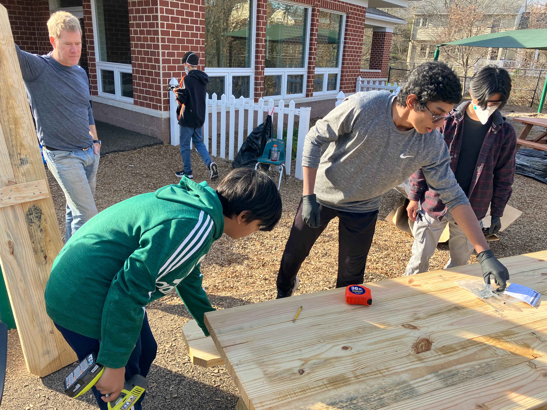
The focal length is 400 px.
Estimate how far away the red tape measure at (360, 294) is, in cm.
193.4
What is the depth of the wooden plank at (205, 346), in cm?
182.4
